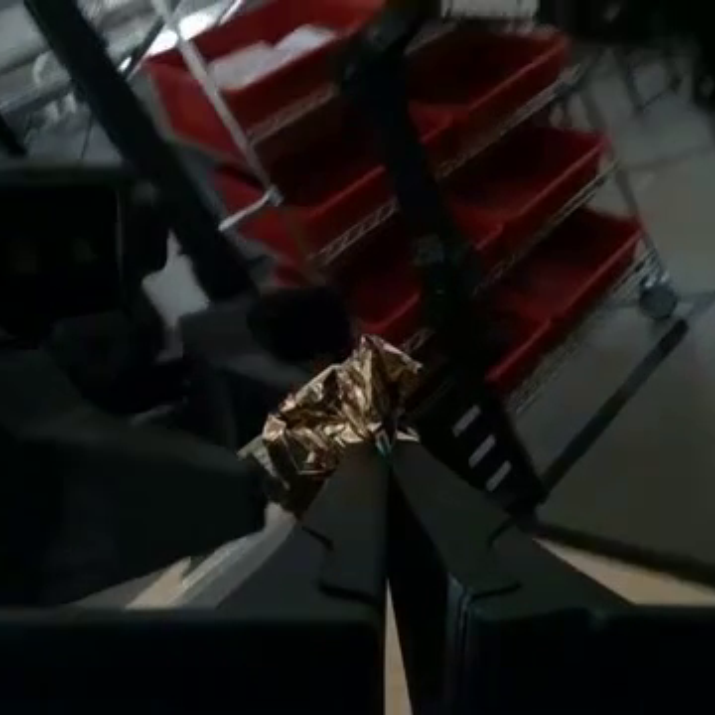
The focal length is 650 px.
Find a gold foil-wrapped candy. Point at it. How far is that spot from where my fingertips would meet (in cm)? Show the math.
Where the fingertips would meet: pixel (373, 475), depth ≈ 11.0 cm
Gold foil-wrapped candy: pixel (342, 410), depth ≈ 10.7 cm
Forward = object depth - fingertip depth = 10.7 - 11.0 = -0.3 cm
Right of the fingertips ≈ -0.5 cm
Down from the fingertips ≈ -1.1 cm
Total distance = sqrt(forward^2 + right^2 + down^2) = sqrt((-0.3)^2 + (-0.5)^2 + (-1.1)^2) = 1.2 cm
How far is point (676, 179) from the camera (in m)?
3.232
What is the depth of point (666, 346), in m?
2.202
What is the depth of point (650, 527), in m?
1.598
